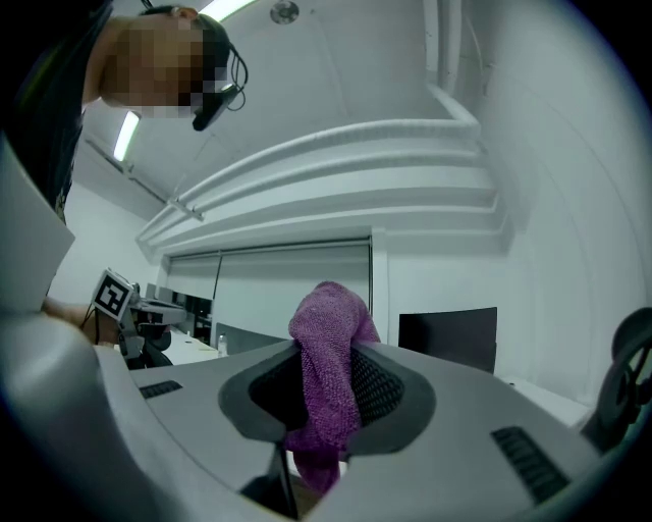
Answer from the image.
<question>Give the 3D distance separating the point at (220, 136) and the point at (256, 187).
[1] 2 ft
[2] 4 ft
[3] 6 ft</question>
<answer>3</answer>
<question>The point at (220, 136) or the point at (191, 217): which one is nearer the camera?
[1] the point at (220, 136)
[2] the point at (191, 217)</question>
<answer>2</answer>
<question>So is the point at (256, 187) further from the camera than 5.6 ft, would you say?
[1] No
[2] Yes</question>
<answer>1</answer>
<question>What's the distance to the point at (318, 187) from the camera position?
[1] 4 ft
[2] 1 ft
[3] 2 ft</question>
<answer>1</answer>
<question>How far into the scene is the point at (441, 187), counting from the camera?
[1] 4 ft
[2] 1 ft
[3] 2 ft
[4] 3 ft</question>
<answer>4</answer>
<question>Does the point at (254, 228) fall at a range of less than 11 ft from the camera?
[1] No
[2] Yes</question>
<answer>2</answer>
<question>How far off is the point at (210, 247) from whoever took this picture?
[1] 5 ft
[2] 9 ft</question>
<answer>1</answer>
